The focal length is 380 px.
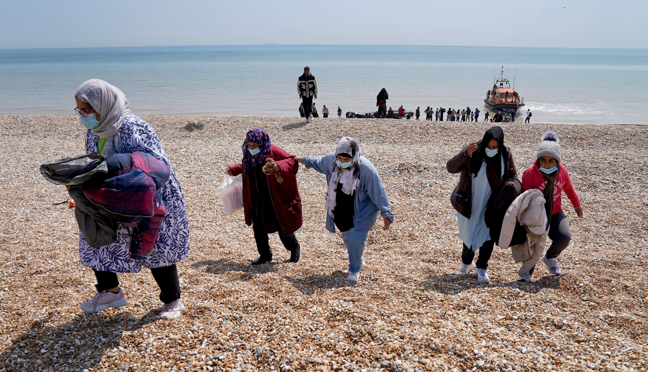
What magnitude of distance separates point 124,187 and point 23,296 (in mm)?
2031

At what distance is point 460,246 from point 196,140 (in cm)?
863

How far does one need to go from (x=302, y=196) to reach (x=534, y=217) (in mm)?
4456

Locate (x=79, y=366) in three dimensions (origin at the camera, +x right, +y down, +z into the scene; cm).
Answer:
(-151, 112, 237)

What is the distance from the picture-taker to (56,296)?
130 inches

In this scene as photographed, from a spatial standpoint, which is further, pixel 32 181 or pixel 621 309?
pixel 32 181

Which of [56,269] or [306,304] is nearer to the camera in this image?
[306,304]

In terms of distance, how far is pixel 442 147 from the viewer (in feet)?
33.7

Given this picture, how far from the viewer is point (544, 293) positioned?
11.9 feet

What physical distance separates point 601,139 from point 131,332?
12.0 m

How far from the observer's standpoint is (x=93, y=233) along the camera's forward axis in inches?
93.0

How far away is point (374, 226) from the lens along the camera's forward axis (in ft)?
20.0

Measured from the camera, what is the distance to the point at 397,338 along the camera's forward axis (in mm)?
2729

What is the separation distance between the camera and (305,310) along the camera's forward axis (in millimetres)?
3166

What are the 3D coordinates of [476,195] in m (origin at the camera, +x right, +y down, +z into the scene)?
(1.55, 0.10, 3.90)

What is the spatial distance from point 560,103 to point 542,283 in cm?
3501

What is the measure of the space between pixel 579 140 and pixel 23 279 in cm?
1222

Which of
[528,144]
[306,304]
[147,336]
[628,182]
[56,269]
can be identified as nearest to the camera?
[147,336]

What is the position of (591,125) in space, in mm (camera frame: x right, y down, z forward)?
(8373, -1890, 12023)

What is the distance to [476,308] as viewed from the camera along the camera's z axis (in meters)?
3.26

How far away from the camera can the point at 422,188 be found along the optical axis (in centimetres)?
761

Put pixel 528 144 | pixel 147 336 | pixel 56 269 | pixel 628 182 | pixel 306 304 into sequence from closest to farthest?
pixel 147 336 → pixel 306 304 → pixel 56 269 → pixel 628 182 → pixel 528 144

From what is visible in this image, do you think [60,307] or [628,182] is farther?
[628,182]
